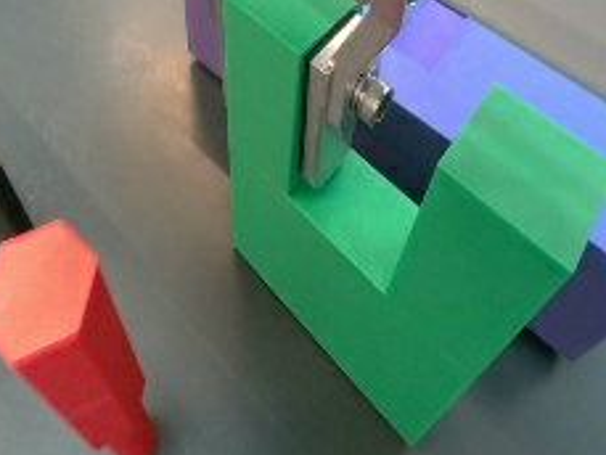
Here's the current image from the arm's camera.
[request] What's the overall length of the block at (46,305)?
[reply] My estimate is 5.5 centimetres.
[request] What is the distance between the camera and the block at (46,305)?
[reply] Roughly 7.5 centimetres.
